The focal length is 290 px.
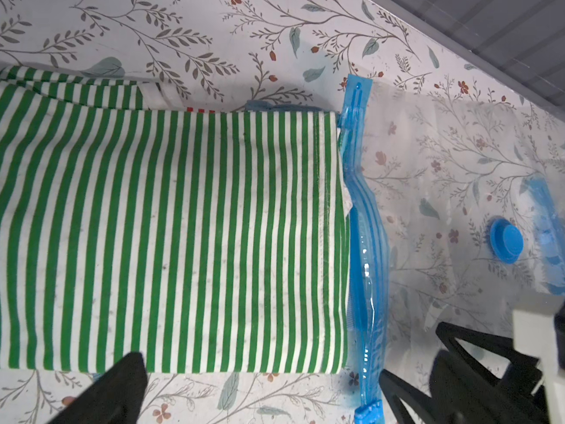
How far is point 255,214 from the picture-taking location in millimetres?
215

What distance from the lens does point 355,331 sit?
0.824 ft

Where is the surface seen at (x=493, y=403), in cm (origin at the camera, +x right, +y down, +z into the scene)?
(5.2, 4.4, 7.2)

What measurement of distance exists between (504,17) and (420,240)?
31.2 centimetres

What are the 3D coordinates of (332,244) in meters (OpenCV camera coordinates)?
(0.039, 0.024, 0.230)

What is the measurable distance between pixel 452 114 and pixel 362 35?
15.1cm

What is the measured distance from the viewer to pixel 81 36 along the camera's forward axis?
236mm

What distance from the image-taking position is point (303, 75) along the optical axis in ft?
0.992

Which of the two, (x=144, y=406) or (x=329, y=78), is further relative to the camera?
(x=329, y=78)

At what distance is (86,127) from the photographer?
20.6cm

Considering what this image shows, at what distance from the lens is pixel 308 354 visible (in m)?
0.217

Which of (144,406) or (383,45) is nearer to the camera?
(144,406)

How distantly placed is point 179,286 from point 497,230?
37.8 centimetres

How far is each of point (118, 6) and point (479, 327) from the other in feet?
1.577

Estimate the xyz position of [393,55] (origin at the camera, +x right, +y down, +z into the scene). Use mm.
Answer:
(137, -181, 350)

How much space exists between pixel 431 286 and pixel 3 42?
0.436 metres

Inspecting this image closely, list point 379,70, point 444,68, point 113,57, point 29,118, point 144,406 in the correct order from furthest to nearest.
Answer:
point 444,68, point 379,70, point 113,57, point 144,406, point 29,118

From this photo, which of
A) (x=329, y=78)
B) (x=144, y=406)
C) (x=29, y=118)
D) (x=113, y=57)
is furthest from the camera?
(x=329, y=78)

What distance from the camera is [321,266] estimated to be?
227mm

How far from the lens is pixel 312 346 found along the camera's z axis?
0.710ft

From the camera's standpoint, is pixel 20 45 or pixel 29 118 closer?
pixel 29 118

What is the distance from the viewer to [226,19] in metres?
0.281

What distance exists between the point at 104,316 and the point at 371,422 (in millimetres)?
231
